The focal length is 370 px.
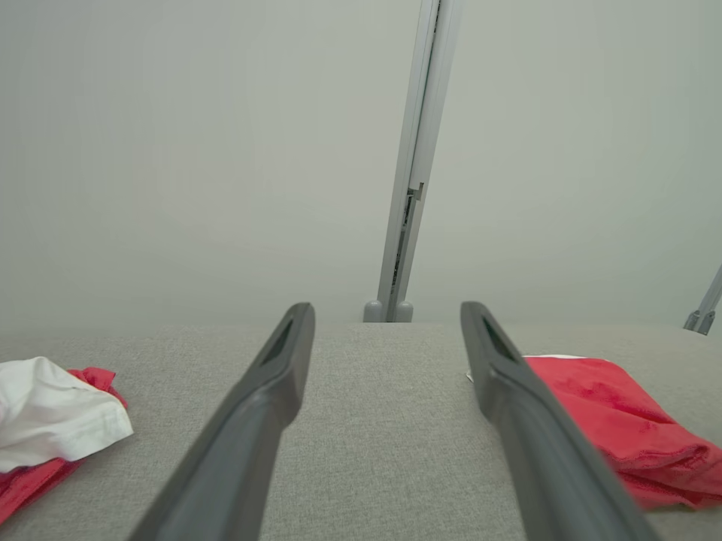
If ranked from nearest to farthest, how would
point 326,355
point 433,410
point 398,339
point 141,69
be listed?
point 433,410, point 326,355, point 398,339, point 141,69

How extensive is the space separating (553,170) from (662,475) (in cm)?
68.7

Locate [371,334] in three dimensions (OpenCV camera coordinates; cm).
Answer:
(1.3, 7.7, 43.9)

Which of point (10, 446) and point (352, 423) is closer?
point (10, 446)

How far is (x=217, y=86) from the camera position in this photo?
2.012 feet

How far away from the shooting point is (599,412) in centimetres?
24.5

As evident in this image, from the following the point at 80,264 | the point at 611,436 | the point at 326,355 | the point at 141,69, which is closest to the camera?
the point at 611,436

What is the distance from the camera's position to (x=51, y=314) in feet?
2.31

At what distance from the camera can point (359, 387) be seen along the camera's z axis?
1.079 ft

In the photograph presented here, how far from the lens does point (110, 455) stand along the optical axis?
0.794ft

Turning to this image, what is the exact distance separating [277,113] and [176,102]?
0.15 meters

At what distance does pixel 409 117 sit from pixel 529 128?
0.25 metres

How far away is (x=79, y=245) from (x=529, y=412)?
0.79m

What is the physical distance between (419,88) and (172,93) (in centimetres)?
40.5

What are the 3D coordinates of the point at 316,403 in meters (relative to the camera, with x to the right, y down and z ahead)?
(-0.037, 0.110, 0.305)

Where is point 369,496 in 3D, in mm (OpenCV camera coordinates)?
(5, 144, 227)

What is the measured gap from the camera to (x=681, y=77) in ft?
2.39

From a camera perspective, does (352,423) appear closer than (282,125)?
Yes

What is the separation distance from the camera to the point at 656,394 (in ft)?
1.19

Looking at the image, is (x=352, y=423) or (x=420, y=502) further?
(x=352, y=423)

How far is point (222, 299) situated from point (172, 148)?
0.929 feet

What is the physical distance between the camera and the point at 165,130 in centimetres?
62.4

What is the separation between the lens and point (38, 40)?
1.813 feet
